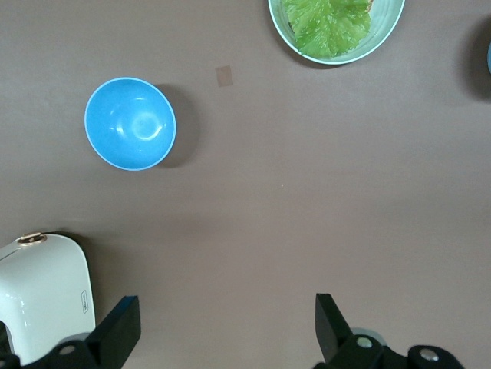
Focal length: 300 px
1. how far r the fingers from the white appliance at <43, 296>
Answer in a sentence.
The white appliance at <43, 296> sits 392 mm from the gripper's fingertips.
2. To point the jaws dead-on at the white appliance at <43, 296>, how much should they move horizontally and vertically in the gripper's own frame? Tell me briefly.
Go 282 mm to the left and 114 mm down.
